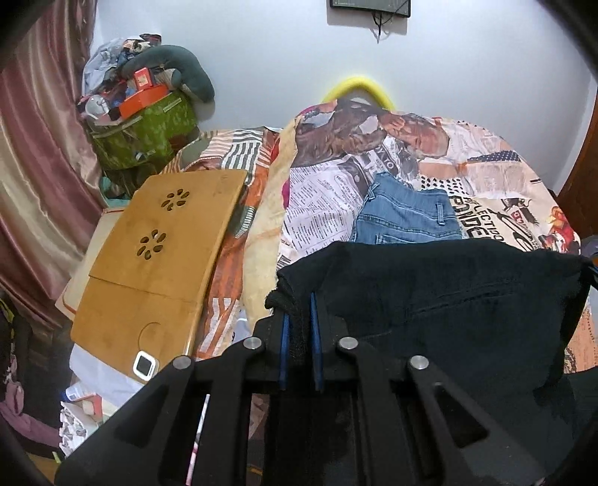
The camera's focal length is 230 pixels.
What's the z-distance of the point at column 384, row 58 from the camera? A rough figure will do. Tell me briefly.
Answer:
86 cm or so.
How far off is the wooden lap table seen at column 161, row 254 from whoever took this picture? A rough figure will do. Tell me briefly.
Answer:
Somewhere near 39 cm.
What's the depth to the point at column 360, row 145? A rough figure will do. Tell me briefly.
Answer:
Roughly 46 cm from the viewpoint.
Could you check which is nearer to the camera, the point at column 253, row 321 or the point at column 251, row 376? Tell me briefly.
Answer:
Going with the point at column 251, row 376.
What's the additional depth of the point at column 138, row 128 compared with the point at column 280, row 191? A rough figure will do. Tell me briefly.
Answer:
36 cm.
